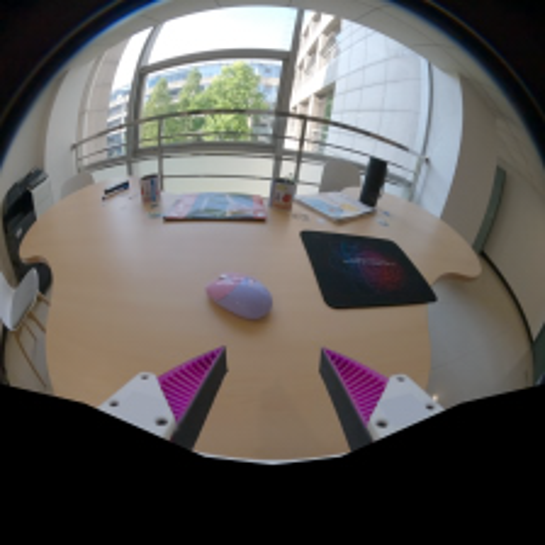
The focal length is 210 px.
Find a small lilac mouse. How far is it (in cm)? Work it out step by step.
Position in the image: (242, 295)
Edge pixels: (215, 282), (269, 309)
Size in pixels = √((269 - 215)² + (309 - 282)²) = 60 px
Real size ≈ 8.7 cm
Distance = focal length · real size / size in pixels = 210 · 8.7 / 60 = 30.4 cm
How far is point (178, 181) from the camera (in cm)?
180.4
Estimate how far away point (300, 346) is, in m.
0.27
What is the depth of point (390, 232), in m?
0.62
